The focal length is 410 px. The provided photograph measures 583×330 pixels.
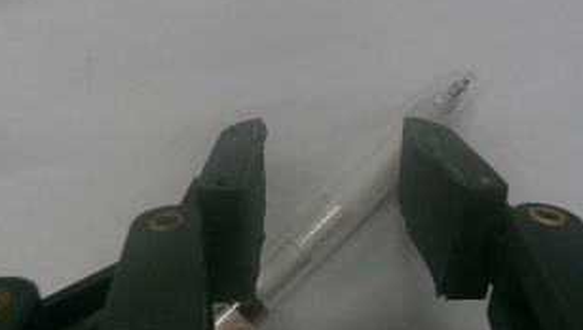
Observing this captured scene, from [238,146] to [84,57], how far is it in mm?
77

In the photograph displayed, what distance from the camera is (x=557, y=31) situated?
123 mm

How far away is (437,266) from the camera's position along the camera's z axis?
0.260ft

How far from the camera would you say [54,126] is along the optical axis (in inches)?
5.04

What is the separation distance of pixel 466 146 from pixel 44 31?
0.136 metres

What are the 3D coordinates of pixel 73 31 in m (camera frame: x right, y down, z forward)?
(-0.072, -0.044, 0.137)

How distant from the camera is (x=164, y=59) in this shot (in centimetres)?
13.1

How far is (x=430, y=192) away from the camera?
0.269 ft

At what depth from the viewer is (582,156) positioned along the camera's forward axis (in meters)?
0.112

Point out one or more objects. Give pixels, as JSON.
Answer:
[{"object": "clear barrel", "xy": [357, 186]}]

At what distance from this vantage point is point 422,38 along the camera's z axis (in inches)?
4.96

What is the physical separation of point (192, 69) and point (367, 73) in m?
0.054

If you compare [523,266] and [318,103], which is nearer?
[523,266]

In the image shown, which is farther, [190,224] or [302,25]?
[302,25]

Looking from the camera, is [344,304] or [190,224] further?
[344,304]

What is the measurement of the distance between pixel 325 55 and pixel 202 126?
0.142 feet

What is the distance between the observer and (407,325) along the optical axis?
0.105 meters

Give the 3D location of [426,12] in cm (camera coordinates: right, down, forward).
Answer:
(4.3, -4.9, 12.8)
